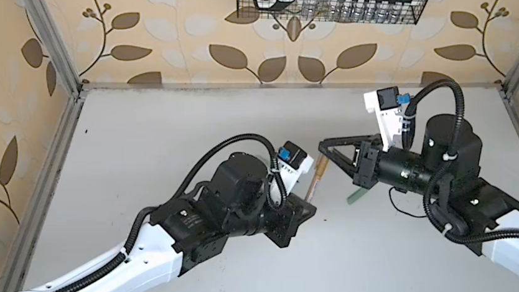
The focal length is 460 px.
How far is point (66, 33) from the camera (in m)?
1.138
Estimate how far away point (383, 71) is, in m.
1.225
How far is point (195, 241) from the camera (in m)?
0.543
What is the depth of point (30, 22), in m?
1.071
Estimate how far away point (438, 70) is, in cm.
122.3
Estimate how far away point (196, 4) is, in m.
1.065
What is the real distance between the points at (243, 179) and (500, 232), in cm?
31.5
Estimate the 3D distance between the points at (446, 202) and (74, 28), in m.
0.956
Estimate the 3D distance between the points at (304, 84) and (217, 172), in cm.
71.6
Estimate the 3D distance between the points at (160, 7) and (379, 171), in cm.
67.7
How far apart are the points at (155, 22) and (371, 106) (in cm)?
64.8
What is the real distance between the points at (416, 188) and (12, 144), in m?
0.836
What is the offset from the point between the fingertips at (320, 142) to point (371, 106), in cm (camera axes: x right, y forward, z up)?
6.6, -6.7, 5.4
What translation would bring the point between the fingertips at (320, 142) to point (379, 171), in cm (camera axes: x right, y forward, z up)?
7.7, -6.8, -4.0
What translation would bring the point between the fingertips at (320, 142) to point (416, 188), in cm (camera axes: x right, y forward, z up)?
12.3, -9.0, -6.3
